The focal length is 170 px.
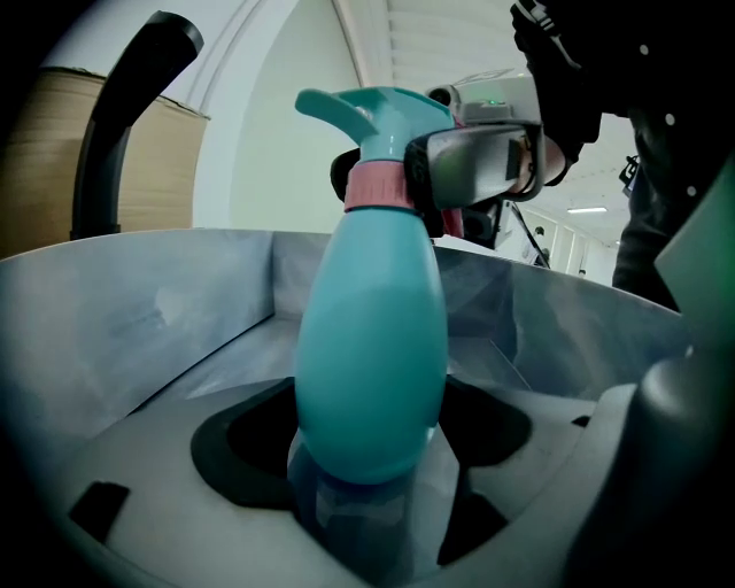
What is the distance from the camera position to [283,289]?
0.25 meters

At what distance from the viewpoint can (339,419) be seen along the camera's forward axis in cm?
6.9

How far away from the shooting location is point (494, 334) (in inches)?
9.05

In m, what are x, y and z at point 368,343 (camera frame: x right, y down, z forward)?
(0.000, 0.021, 0.069)

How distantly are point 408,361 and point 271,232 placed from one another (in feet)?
0.81

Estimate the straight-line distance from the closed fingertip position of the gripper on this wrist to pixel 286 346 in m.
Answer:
0.14

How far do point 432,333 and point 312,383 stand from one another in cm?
6.1

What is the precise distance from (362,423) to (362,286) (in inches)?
2.44

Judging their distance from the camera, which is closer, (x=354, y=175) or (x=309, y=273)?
(x=354, y=175)

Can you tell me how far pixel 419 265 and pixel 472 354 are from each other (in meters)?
0.20

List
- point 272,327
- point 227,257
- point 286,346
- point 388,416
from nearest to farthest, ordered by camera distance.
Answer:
point 388,416
point 227,257
point 286,346
point 272,327

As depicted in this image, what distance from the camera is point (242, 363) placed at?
0.15 metres

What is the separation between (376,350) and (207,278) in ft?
0.60

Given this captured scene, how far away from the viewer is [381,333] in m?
0.07

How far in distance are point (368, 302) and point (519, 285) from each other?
233 millimetres

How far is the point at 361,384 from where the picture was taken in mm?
68

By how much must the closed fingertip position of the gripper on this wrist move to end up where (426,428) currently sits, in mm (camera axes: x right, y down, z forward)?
(23, 20, -33)

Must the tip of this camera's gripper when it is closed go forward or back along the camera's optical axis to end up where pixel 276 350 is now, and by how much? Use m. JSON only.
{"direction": "forward", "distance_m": 0.077}

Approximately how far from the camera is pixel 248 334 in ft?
0.67

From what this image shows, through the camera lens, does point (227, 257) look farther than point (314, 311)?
Yes

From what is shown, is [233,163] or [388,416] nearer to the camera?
[388,416]

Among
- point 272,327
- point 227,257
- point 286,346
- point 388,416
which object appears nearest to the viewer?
point 388,416

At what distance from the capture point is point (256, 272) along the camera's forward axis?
0.692 feet

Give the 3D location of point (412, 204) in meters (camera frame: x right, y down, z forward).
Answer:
(0.023, -0.045, 0.082)

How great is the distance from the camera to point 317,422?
0.07m

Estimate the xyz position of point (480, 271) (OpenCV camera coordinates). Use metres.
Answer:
(0.154, -0.029, 0.214)

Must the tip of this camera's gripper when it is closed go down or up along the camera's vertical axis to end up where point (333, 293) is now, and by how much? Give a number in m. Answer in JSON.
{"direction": "up", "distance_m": 0.053}
